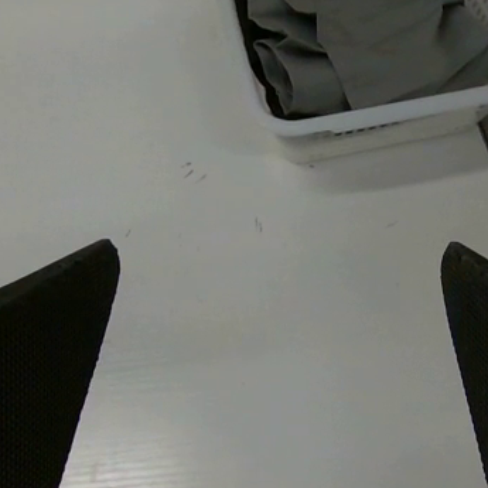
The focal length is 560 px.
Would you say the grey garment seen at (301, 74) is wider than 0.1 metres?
No.
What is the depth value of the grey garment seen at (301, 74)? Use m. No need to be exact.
It's about 0.43 metres away.
